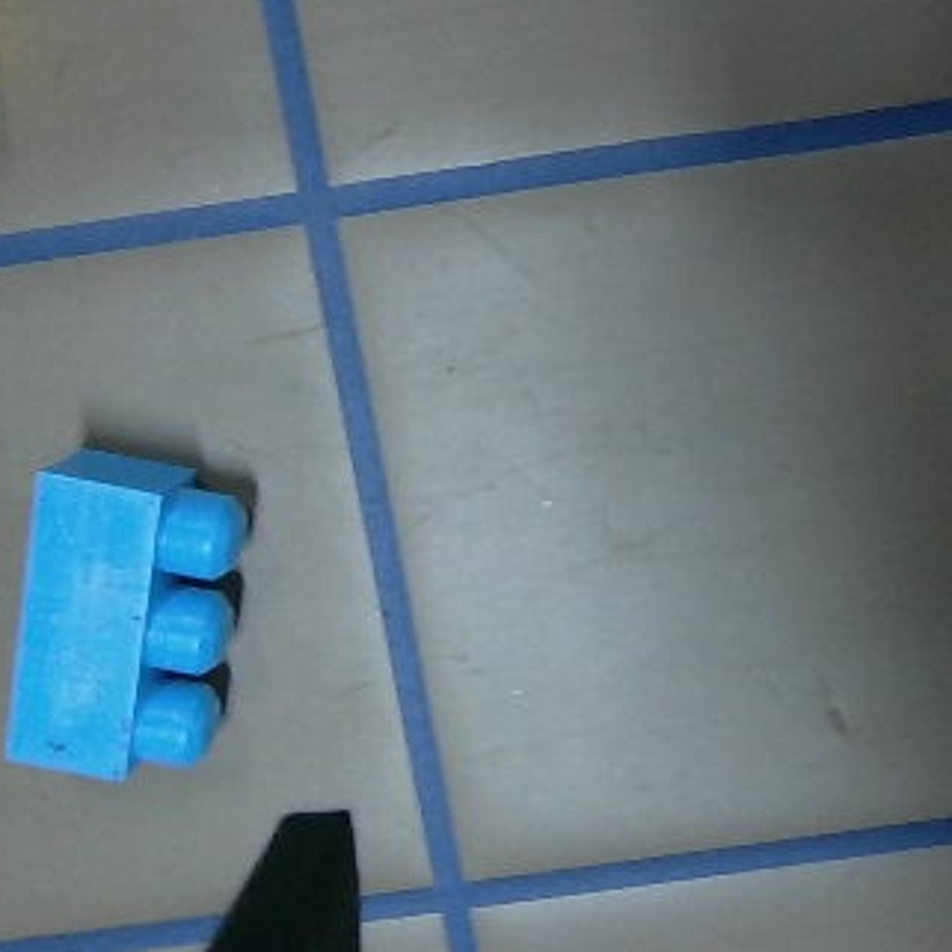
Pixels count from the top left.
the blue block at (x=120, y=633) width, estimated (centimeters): 6.0
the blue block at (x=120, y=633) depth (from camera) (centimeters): 42.0
